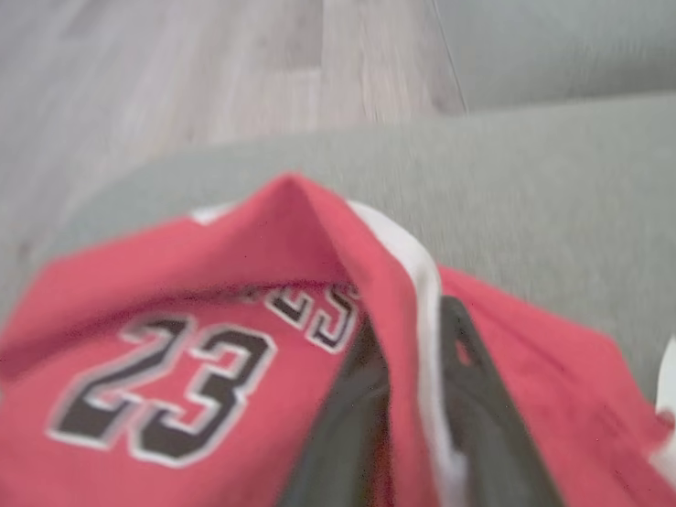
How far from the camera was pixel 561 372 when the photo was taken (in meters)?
0.124

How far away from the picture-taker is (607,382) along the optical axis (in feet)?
0.391

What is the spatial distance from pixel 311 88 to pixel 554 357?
3.272 feet

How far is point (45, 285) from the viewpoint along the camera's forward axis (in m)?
0.121

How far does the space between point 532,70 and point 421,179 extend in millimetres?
287

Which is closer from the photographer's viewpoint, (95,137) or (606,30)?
(606,30)

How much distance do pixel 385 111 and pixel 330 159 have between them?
2.325 ft

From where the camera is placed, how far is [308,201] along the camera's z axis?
0.342ft

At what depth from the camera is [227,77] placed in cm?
111.9

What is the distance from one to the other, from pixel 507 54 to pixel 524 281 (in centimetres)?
39.3

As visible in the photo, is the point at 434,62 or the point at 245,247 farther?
the point at 434,62

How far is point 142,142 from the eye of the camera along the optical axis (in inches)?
39.97

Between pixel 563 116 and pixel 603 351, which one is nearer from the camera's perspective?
pixel 603 351

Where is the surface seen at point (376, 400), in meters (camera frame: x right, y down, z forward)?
(0.007, 0.025, 0.075)

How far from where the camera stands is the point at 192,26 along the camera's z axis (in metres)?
1.310

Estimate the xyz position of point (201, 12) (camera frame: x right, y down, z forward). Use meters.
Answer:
(-0.375, -0.678, 1.360)

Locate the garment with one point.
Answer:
(14, 496)

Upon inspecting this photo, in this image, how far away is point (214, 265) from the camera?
4.26 inches
